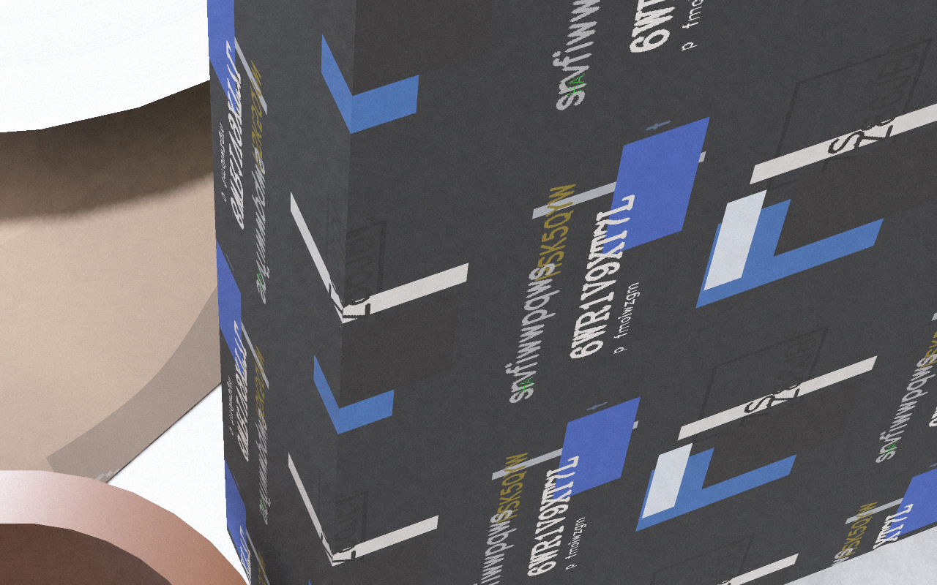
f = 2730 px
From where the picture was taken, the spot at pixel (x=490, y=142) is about 0.341 m away.
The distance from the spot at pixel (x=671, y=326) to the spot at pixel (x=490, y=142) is 0.078 m.
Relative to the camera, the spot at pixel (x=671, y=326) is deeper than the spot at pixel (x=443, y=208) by 0.060 m.
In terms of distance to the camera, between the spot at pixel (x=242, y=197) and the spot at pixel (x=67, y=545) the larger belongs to the spot at pixel (x=67, y=545).
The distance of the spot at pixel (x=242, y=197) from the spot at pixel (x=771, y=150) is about 0.081 m.
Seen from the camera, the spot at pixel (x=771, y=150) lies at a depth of 0.375 m.
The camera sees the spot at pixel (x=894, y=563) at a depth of 0.539 m.
